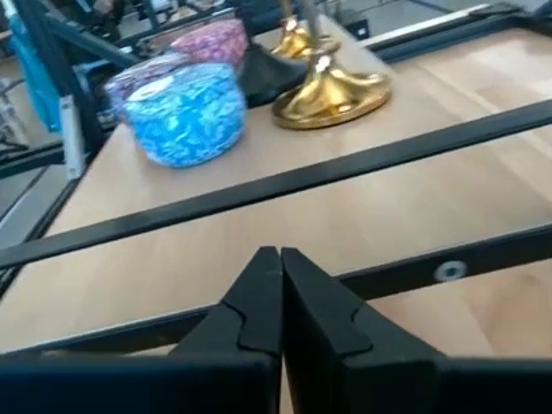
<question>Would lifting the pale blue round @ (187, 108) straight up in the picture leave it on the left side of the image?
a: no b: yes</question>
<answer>b</answer>
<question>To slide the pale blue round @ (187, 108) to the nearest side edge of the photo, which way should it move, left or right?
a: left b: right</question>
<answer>a</answer>
